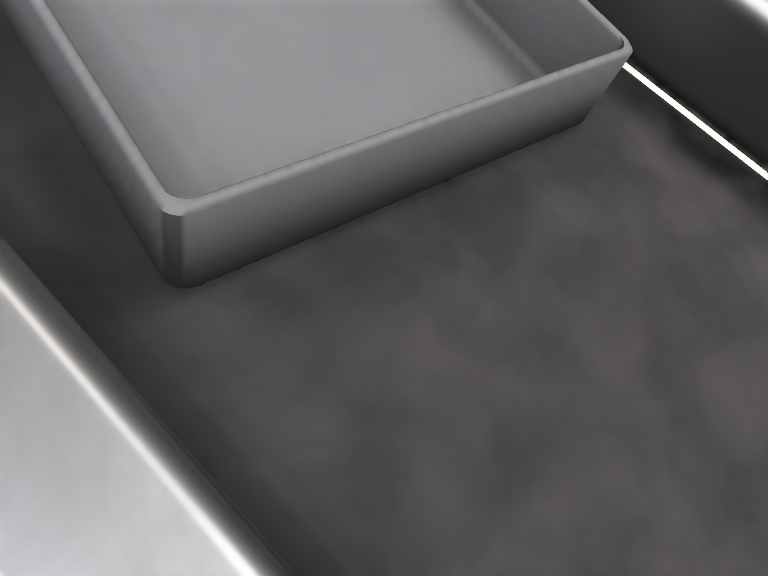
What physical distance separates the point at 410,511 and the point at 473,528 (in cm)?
2.1

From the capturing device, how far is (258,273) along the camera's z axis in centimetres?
21.8

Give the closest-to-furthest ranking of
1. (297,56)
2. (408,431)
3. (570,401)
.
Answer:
(408,431) → (570,401) → (297,56)

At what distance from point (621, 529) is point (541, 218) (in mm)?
128

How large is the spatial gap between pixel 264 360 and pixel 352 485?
0.05 meters

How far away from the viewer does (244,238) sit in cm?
19.8

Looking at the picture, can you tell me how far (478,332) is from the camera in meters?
0.23

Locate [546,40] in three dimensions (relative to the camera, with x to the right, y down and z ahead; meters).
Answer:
(0.080, -0.122, 0.301)

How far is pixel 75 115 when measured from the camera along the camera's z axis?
20.9cm

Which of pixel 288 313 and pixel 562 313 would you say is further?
pixel 562 313

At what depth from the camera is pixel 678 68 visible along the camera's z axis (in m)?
0.32

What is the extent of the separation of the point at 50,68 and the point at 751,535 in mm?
294

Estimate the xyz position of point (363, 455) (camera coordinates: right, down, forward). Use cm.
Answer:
(-0.7, 5.3, 19.4)

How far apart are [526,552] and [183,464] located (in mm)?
115

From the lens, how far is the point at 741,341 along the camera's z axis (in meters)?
0.26

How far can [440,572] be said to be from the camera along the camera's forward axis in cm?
18.2

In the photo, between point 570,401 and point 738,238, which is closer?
point 570,401

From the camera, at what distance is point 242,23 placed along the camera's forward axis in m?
0.28

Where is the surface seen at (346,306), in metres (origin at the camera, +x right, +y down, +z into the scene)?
(-0.014, 0.007, 0.220)

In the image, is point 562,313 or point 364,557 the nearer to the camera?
point 364,557

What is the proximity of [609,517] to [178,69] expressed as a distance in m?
0.24

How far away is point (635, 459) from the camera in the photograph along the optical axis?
218 mm

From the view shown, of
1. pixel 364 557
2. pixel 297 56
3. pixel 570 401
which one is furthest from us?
pixel 297 56
